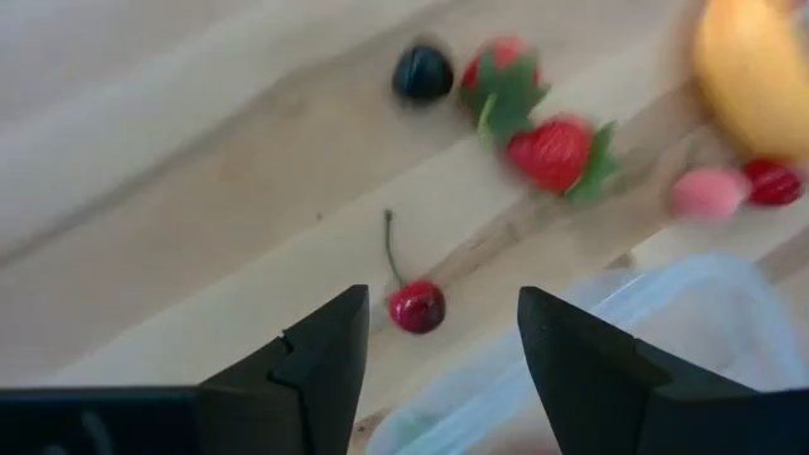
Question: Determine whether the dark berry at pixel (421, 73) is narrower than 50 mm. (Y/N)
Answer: Y

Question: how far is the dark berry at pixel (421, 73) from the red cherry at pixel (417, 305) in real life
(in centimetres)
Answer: roughly 10.1 cm

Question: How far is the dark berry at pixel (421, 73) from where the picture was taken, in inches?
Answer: roughly 6.8 in

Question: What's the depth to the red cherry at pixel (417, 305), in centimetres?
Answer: roughly 18.8 cm

